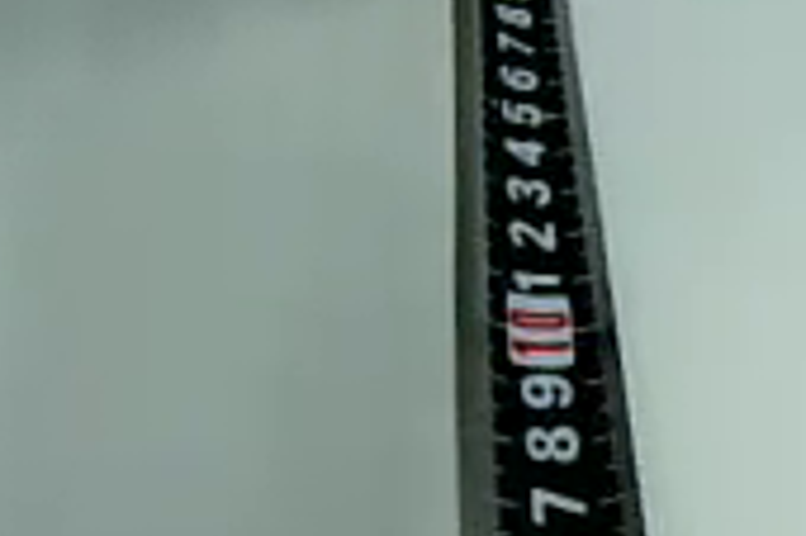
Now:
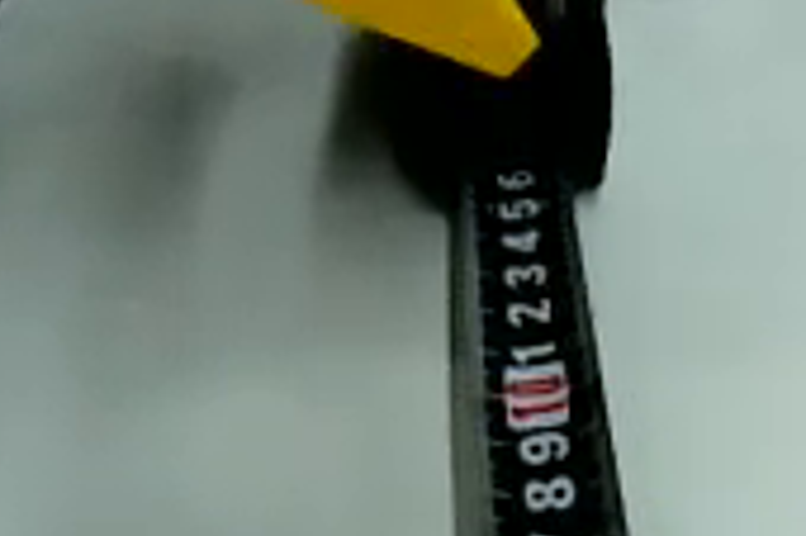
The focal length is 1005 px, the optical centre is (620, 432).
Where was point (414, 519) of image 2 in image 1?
[424, 101]
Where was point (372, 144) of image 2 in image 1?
out of view
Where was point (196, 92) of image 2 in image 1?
out of view
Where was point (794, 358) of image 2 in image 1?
out of view
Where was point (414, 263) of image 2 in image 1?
out of view
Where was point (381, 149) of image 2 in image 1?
out of view
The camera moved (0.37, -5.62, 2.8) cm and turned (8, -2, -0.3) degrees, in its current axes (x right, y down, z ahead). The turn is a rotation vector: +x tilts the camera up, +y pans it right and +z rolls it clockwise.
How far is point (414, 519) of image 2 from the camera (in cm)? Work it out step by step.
In image 1: (424, 101)
Lens distortion: too large to triangulate
Estimated depth ≈ 17.8 cm
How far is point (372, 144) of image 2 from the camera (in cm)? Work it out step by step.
In image 1: out of view, so can't triangulate
Estimated depth ≈ 23.5 cm
